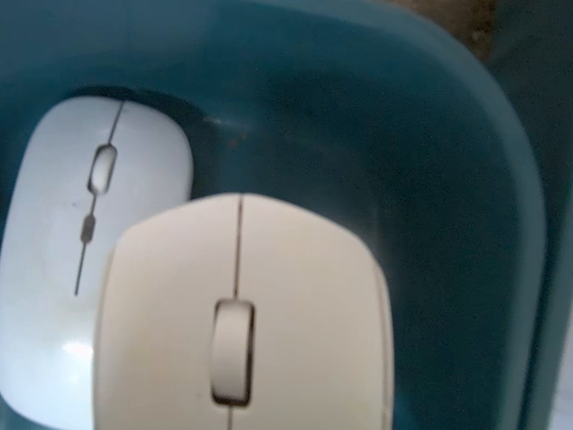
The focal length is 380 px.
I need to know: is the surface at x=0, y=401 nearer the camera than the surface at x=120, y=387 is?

no

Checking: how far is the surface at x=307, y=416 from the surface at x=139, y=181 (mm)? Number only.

84

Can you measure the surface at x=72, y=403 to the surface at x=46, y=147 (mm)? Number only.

78

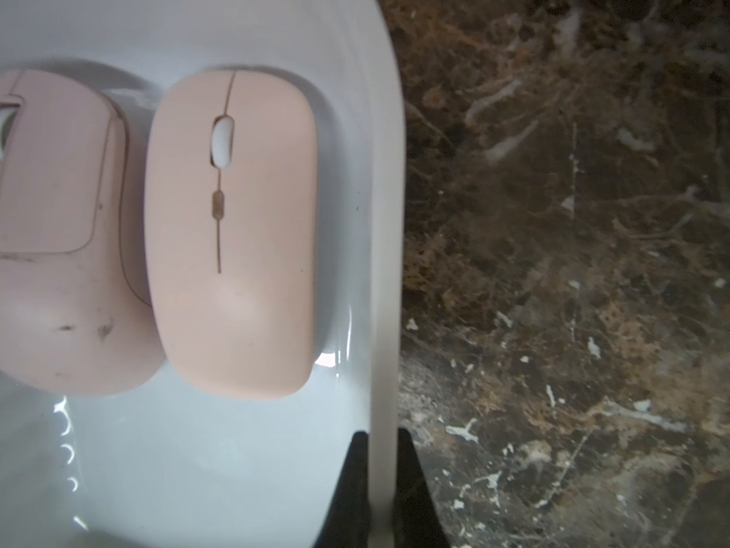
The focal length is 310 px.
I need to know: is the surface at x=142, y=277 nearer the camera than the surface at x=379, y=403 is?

no

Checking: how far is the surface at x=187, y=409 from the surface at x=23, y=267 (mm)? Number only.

76

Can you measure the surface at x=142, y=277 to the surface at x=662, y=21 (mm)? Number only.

207

